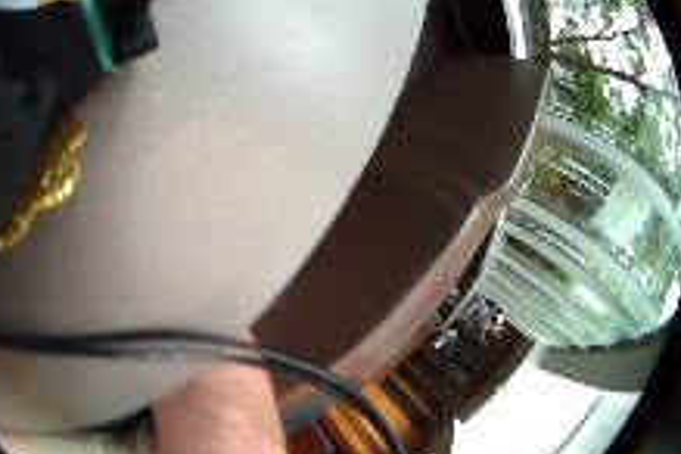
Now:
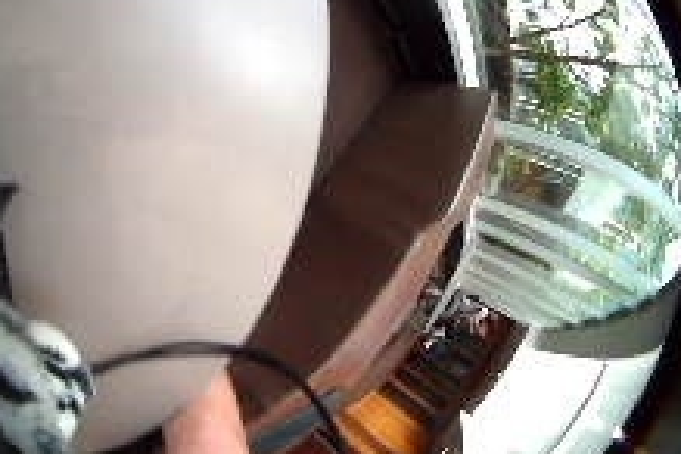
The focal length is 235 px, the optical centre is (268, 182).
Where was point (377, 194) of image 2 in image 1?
[431, 156]
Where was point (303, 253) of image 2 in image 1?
[339, 218]
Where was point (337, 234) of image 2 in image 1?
[382, 198]
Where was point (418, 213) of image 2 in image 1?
[478, 179]
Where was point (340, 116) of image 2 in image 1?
hidden
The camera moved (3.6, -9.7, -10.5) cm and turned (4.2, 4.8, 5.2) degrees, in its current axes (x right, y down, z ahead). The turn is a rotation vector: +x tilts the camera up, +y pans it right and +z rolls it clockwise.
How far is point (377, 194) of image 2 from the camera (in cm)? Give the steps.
In image 1: (431, 156)
Lens distortion: too large to triangulate
Depth ≈ 66.9 cm
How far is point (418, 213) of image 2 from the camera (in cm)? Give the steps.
In image 1: (478, 179)
Lens distortion: too large to triangulate
Depth ≈ 55.6 cm
